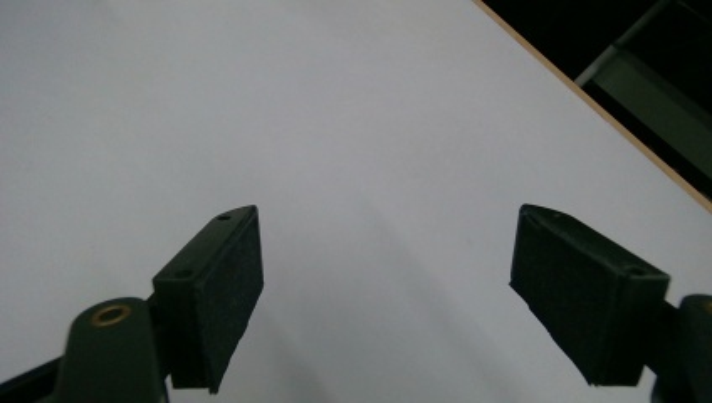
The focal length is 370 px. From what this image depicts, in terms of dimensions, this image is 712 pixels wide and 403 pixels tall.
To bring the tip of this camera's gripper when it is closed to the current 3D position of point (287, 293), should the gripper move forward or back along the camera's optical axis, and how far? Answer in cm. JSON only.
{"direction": "forward", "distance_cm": 5.2}

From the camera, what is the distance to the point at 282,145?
0.681ft

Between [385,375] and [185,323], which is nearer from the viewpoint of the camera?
[185,323]

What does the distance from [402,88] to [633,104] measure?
159.3 cm

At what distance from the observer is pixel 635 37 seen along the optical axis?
52.15 inches

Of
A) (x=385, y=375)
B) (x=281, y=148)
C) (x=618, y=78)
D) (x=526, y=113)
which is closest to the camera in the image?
(x=385, y=375)

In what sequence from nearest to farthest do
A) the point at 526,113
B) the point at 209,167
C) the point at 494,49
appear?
the point at 209,167
the point at 526,113
the point at 494,49

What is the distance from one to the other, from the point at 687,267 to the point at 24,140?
43.1cm

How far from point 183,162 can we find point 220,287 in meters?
0.13

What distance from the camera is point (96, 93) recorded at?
185mm

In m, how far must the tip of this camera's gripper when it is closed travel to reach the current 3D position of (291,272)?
0.07

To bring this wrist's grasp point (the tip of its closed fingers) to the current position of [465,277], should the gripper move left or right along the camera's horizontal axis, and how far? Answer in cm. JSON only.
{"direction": "right", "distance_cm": 5.2}

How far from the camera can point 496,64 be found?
35.1 cm

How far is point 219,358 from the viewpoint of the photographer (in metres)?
0.07

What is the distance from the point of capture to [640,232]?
0.29m

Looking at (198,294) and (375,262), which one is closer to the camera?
(198,294)

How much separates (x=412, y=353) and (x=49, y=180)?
0.18 metres

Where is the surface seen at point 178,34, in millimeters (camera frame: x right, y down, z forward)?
(-110, -104, 227)

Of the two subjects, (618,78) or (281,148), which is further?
(618,78)

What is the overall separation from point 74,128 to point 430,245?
188 mm

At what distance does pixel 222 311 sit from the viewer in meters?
0.07

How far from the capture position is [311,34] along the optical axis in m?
0.27

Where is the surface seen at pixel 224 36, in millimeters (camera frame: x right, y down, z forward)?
(-87, -109, 240)

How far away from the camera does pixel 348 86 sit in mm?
255

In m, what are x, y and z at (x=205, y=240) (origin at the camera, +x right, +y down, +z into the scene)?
(-0.032, 0.009, 0.079)

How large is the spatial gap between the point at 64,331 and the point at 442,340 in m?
0.16

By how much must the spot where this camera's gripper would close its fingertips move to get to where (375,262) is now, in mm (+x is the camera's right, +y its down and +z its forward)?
(1, 25, 75)
